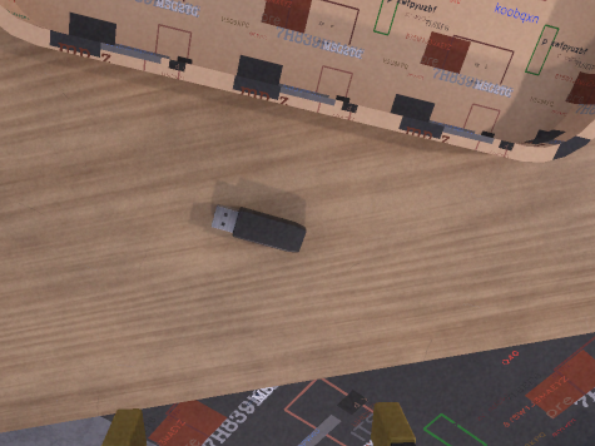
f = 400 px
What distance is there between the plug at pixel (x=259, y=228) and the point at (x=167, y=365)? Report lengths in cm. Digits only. 10.9
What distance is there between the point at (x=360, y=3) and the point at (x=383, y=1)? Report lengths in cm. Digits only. 1.1
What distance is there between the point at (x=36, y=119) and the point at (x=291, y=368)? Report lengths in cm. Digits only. 19.7
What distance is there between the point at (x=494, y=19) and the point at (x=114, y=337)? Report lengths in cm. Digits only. 25.6
